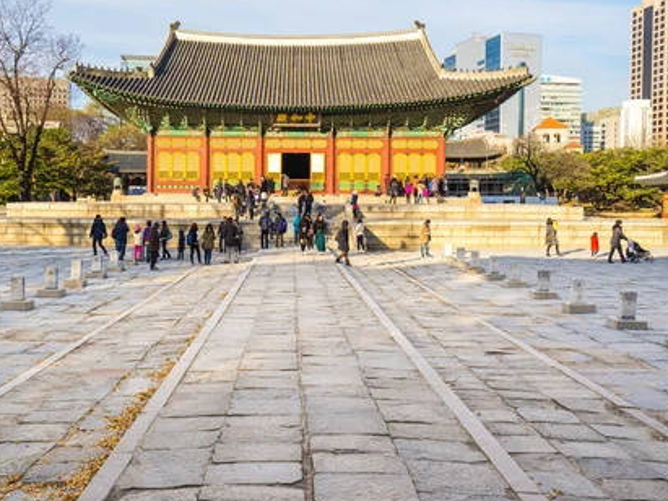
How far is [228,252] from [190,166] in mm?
16872

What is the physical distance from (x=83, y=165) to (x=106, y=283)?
32.8 m

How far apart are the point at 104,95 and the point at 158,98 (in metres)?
2.62

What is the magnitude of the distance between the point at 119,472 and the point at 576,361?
18.6 feet

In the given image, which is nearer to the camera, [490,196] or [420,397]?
[420,397]

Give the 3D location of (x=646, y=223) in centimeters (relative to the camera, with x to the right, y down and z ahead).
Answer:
(1322, -117, 2837)

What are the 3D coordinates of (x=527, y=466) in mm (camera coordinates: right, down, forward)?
(1346, 1502, 4692)

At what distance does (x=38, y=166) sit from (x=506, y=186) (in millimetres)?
37184

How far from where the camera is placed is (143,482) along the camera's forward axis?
4.15 metres

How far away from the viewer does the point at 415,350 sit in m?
8.15

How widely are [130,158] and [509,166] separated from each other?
36.0 m

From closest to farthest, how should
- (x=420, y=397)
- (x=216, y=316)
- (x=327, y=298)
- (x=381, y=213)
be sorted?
(x=420, y=397) < (x=216, y=316) < (x=327, y=298) < (x=381, y=213)

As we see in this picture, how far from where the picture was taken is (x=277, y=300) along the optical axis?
40.1 ft

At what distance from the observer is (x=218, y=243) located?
23.2 m

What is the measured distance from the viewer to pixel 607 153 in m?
58.9

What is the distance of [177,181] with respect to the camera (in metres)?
34.3

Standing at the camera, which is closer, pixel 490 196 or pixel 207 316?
pixel 207 316

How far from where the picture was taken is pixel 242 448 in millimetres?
4750

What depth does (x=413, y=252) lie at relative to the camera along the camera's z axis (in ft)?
76.9

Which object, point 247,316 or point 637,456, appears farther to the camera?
point 247,316

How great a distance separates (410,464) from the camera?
456 centimetres

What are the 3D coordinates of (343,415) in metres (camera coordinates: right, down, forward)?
(0.08, 1.38, 5.53)

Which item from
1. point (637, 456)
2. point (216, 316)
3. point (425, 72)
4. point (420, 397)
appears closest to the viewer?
point (637, 456)
